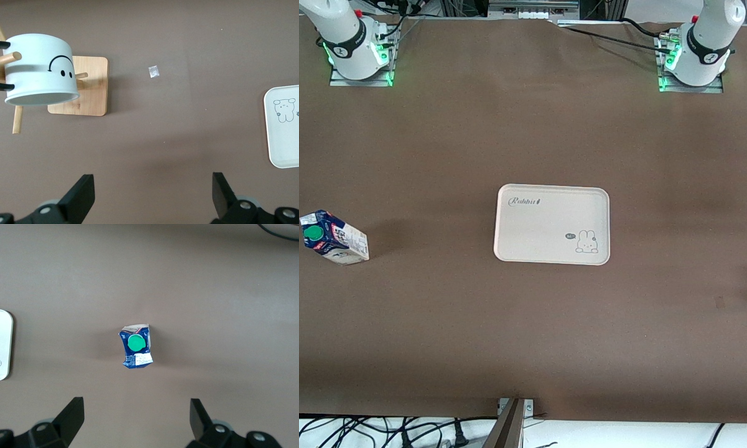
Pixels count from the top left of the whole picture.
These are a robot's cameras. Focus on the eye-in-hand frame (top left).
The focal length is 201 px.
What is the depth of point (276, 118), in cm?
53.8
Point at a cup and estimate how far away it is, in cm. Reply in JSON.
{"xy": [39, 69], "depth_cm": 26.5}
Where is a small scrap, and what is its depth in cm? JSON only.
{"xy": [154, 72], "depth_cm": 54.5}
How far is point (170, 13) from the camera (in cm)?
54.1
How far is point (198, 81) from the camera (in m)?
0.543
